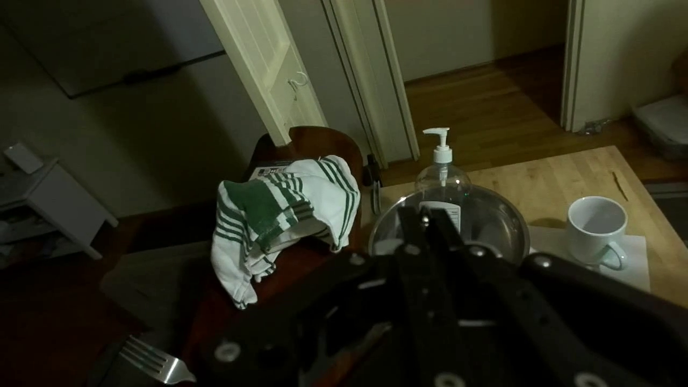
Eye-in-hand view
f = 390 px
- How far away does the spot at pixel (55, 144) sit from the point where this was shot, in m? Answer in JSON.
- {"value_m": 2.459}
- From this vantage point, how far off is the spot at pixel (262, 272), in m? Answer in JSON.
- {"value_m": 0.648}
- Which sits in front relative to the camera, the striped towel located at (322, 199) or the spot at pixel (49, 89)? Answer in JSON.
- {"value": "striped towel located at (322, 199)"}
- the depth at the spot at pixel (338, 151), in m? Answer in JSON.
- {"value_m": 0.869}
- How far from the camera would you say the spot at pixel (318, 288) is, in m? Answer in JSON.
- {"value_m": 0.106}
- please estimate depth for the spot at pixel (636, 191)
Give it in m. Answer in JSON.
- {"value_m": 0.760}
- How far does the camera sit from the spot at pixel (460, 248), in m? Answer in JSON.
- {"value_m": 0.131}
